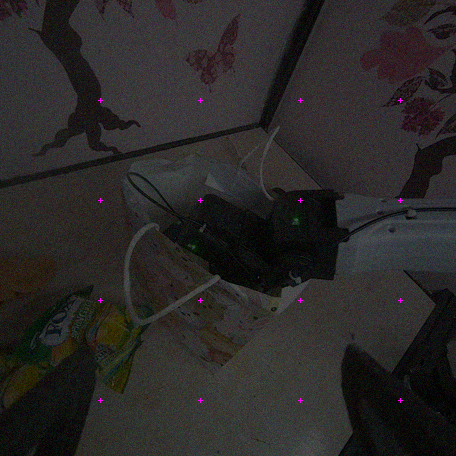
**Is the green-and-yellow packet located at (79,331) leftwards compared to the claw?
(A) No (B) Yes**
(B)

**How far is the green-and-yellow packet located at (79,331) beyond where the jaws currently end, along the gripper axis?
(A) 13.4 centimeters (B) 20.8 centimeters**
(B)

